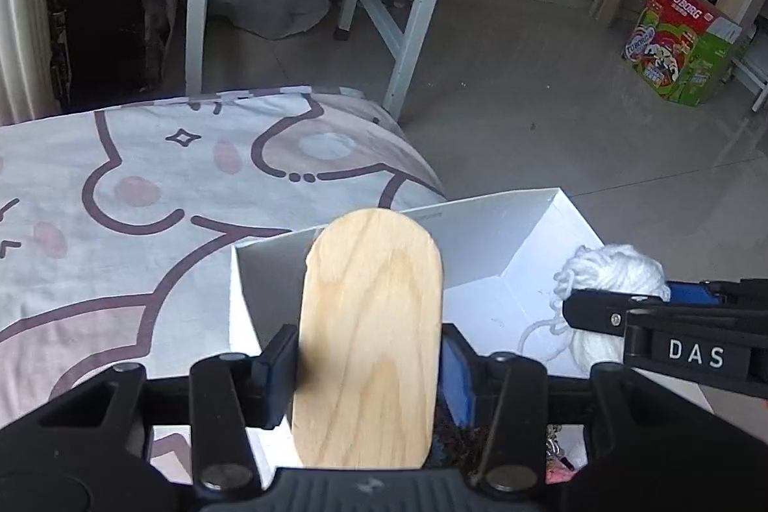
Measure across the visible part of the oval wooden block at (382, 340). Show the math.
Physical size ≈ 4.1 cm
Endpoints: (300, 334), (439, 345)
Apparent size = √((439 − 300)² + (345 − 334)²) = 139 px
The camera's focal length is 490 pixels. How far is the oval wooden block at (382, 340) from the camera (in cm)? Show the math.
Depth = focal length × physical size / apparent size = 490 × 4.1 / 139 = 14.5 cm
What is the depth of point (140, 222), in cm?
40.2
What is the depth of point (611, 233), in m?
0.827
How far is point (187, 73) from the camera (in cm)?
66.4
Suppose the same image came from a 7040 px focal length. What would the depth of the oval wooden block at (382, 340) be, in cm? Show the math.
Depth = focal length × physical size / apparent size = 7040 × 4.1 / 139 = 207.7 cm
